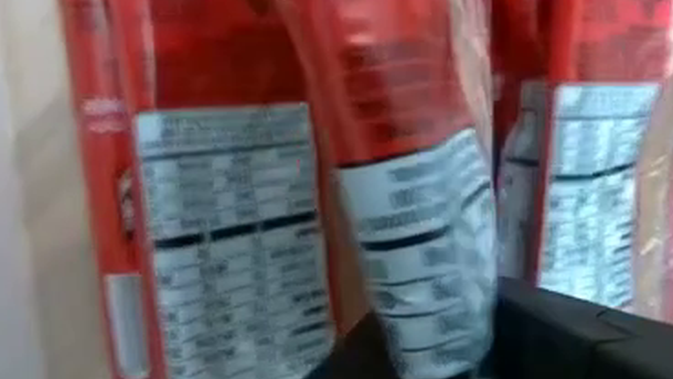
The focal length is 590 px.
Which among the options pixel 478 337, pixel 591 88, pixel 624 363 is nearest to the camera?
pixel 624 363

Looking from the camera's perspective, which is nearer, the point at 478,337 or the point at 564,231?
the point at 478,337

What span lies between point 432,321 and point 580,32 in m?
0.110

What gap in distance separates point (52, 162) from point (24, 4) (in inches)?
1.50

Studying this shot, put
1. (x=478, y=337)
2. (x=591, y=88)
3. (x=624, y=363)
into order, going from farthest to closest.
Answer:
(x=591, y=88)
(x=478, y=337)
(x=624, y=363)

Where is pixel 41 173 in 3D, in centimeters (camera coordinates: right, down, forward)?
(-7.4, -0.4, 15.6)

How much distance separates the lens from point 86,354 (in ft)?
0.550

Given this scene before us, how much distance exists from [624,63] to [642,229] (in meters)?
0.057

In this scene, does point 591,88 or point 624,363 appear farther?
point 591,88

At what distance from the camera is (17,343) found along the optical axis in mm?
160

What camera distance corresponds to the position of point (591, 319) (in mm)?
68

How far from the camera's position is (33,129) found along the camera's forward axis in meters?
0.154

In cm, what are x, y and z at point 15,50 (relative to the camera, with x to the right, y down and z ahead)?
(-7.6, -3.3, 15.0)

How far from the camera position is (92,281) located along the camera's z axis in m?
0.165

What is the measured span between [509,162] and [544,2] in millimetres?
44

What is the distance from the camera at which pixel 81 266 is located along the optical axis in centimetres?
16.4

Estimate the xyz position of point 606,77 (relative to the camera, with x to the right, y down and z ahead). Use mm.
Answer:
(76, -31, 160)

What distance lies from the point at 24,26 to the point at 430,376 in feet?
0.429

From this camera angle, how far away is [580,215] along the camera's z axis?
0.167m

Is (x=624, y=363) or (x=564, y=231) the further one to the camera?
(x=564, y=231)

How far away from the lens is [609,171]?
170 mm

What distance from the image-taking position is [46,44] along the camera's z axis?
0.500 feet

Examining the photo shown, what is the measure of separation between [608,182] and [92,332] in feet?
0.502
